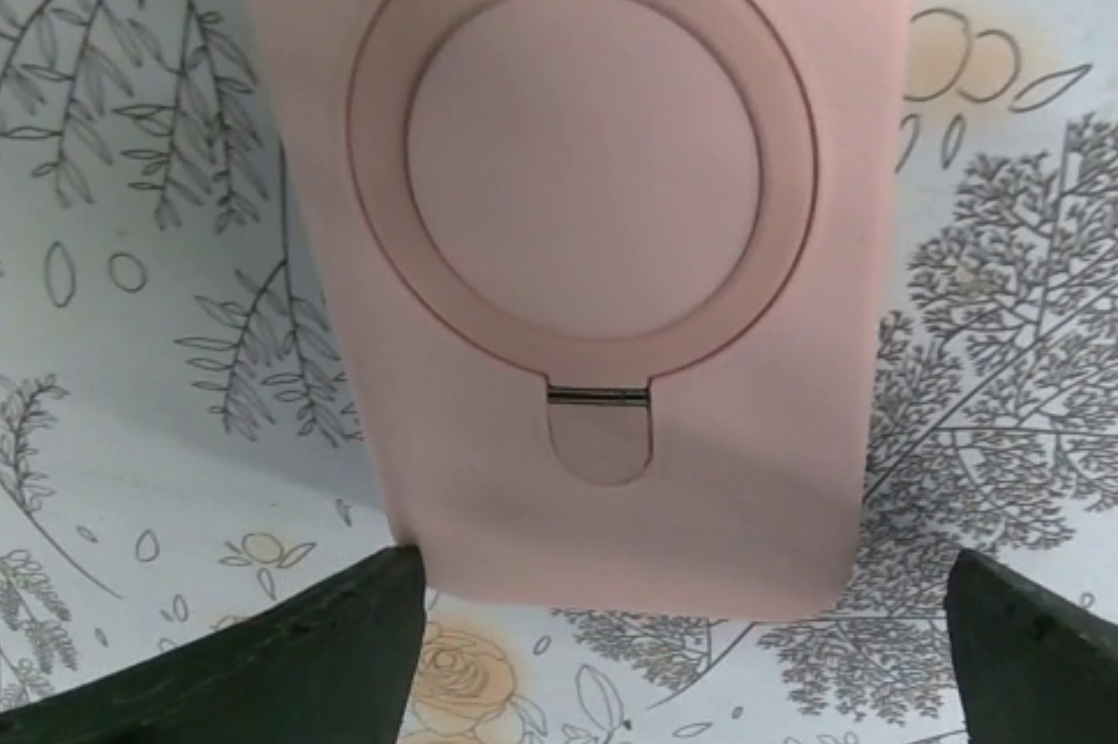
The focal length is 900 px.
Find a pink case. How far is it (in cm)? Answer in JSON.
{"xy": [590, 121], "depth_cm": 10.6}
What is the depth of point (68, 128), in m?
0.123
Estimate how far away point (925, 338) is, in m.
0.131
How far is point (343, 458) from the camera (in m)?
0.153
